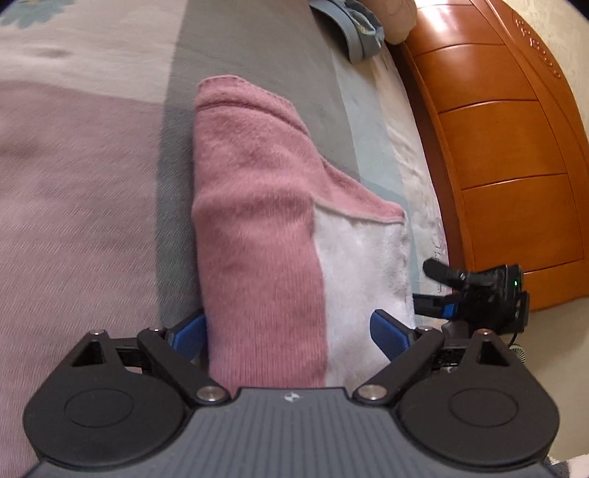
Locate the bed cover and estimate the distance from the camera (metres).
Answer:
(92, 183), 0.106 metres

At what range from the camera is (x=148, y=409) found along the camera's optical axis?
0.165ft

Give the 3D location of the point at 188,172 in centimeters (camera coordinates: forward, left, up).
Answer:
(15.0, 6.1, 4.5)

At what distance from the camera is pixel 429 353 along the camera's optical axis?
3.01 inches

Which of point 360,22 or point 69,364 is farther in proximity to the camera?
point 360,22

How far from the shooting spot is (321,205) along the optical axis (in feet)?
0.541

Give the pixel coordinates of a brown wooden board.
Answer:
[507, 146]

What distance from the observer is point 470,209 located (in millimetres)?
636

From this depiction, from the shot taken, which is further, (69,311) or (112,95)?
(112,95)

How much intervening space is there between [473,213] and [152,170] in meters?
0.767

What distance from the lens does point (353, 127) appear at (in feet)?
1.104

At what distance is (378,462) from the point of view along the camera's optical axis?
0.128 feet

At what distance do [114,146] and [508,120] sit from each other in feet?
3.019

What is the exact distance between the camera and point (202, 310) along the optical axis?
0.448 feet

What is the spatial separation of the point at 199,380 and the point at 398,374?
5.6cm

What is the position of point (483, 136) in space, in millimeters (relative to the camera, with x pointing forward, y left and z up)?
(603, -559, 329)

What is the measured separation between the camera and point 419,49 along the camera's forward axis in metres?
0.696

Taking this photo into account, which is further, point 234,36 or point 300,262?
point 234,36

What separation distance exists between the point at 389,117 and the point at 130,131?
1.665ft

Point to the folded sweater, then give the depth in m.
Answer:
(265, 228), 0.126 m
